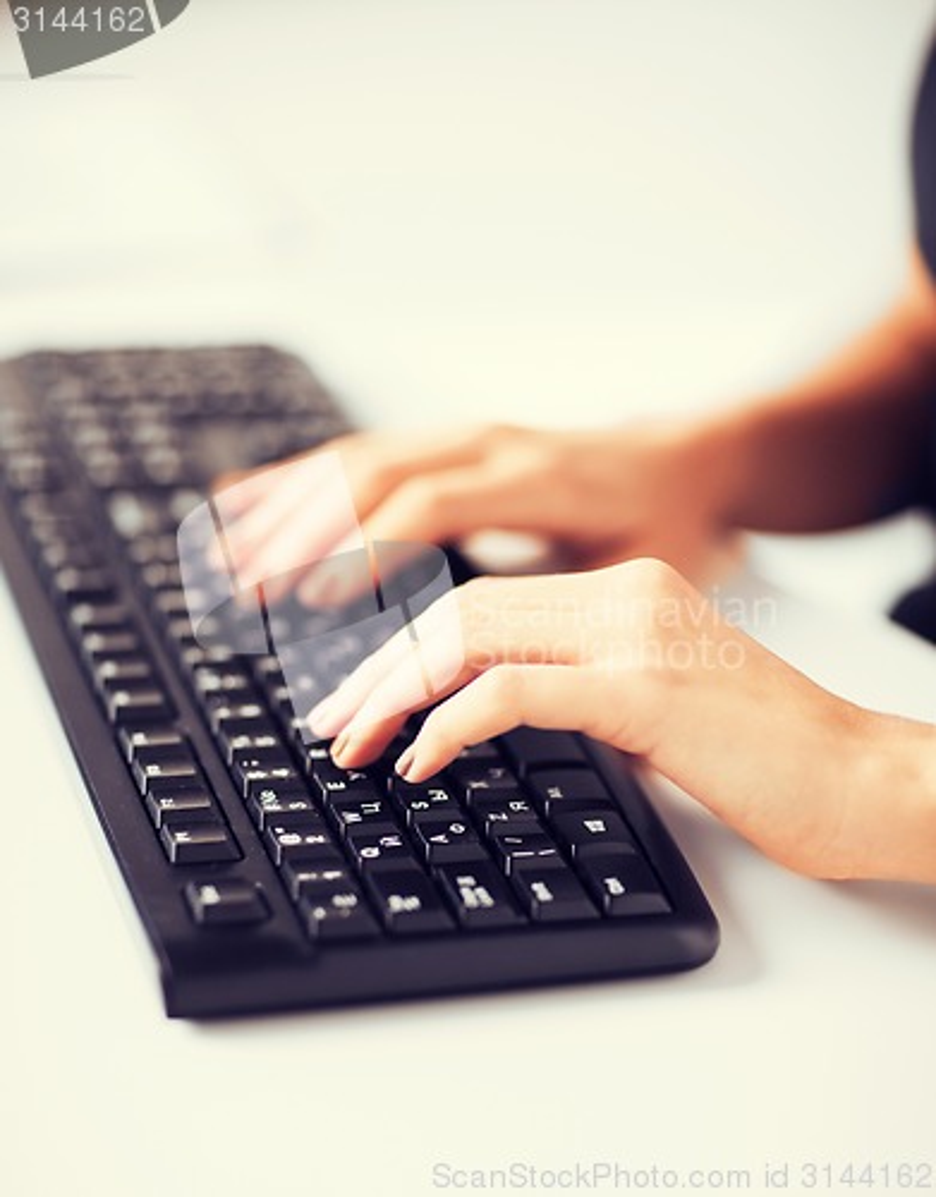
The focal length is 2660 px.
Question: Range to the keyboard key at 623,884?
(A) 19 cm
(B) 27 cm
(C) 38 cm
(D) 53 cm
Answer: (D) 53 cm

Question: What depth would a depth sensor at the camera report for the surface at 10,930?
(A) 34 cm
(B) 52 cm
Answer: (B) 52 cm

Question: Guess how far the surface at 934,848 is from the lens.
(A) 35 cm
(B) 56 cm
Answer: (B) 56 cm

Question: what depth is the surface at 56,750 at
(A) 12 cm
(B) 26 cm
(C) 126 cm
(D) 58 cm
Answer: (D) 58 cm

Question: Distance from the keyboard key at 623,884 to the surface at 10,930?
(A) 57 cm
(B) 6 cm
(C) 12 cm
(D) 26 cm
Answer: (C) 12 cm

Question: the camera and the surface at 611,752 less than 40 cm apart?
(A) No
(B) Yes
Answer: (A) No

